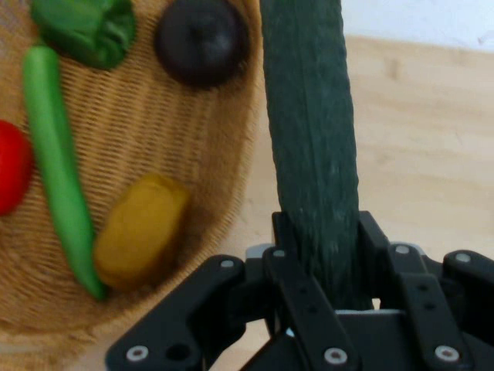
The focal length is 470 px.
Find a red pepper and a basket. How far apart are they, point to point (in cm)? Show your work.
Red pepper: at (16, 151), depth ≈ 35.7 cm
Basket: at (140, 123), depth ≈ 42.4 cm
Gap in the image plane ≈ 8.3 cm
Depth gap = 42.4 − 35.7 = 6.7 cm
Straight-line distance = √(gap in the image plane² + depth gap²) = √(8.3² + 6.7²) = 10.7 cm
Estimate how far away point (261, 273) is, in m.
0.15
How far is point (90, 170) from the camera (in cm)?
40.5
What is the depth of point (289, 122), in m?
0.18
